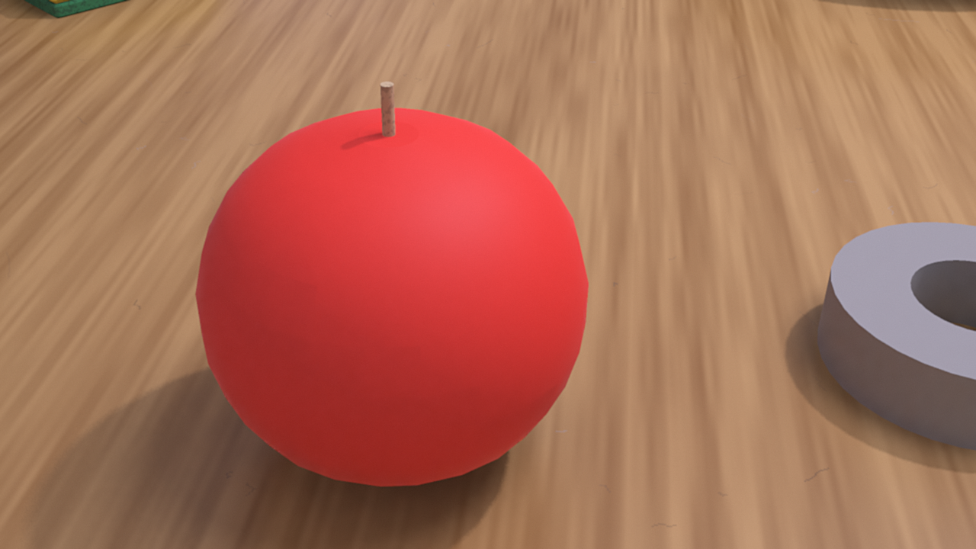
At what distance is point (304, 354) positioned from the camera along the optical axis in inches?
7.71

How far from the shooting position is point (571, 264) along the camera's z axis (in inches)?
8.45

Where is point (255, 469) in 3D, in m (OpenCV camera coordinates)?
(-0.050, 0.042, 0.241)

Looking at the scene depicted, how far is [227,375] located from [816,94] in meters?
0.277

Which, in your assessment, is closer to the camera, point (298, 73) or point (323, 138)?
point (323, 138)

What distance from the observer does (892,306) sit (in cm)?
26.3

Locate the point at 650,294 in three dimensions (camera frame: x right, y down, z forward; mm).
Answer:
(44, 5, 299)

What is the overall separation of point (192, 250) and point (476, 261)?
0.143 metres

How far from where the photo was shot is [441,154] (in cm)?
20.8

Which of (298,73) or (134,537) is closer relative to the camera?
(134,537)

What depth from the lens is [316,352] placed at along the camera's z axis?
7.68 inches

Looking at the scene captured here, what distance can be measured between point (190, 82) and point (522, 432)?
0.249 meters

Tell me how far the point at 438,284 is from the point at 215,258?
0.046 meters

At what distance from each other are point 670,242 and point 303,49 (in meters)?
0.191

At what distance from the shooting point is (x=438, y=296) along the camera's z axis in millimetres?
194

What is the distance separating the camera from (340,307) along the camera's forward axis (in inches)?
7.61

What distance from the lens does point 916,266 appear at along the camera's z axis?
0.278 metres

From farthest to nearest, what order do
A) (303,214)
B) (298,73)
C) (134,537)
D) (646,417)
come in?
1. (298,73)
2. (646,417)
3. (134,537)
4. (303,214)

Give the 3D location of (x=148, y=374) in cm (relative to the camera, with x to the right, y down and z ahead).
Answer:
(-8.2, 2.4, 26.8)

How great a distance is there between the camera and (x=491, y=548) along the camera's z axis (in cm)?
22.3

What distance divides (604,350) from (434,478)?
7.6 centimetres

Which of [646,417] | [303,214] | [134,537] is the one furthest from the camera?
[646,417]

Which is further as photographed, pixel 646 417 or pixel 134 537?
pixel 646 417
